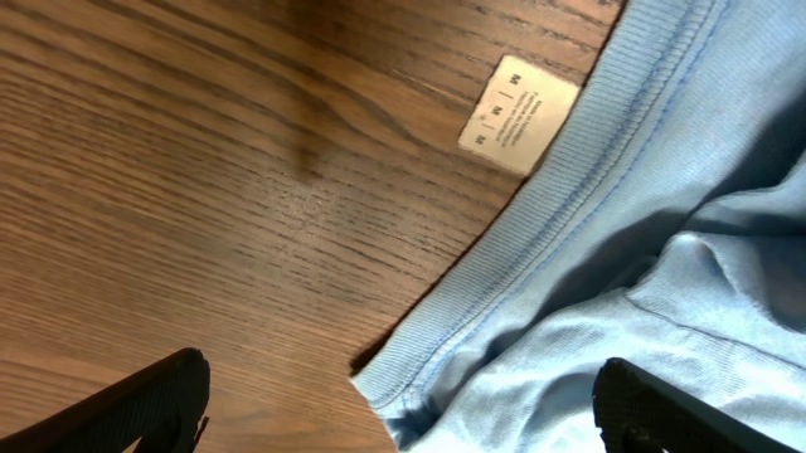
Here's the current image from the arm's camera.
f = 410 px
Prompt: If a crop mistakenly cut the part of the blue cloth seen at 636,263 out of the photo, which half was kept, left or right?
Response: left

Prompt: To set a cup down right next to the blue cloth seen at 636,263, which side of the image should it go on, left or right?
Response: right

